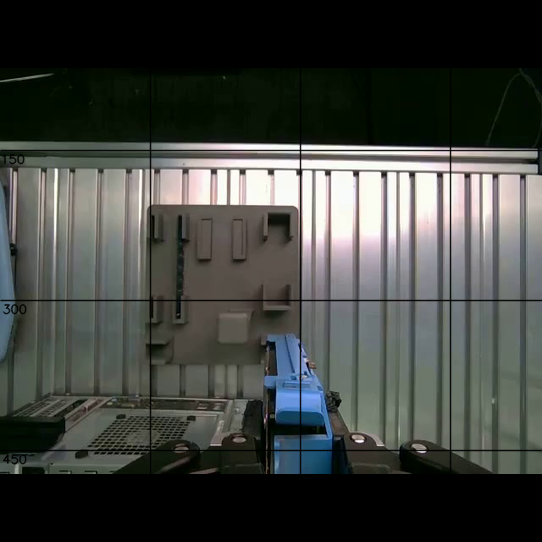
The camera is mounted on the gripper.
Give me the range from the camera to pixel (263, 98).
about 128 cm
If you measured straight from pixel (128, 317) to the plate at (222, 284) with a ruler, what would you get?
about 14 cm
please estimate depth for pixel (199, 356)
about 45 cm
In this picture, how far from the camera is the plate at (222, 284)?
about 45 cm
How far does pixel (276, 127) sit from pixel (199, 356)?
about 107 cm
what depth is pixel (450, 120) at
about 130 cm
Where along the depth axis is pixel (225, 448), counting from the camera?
about 11 cm
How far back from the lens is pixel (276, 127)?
about 128 cm
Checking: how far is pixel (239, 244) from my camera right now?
about 45 cm
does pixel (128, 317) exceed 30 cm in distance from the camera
yes
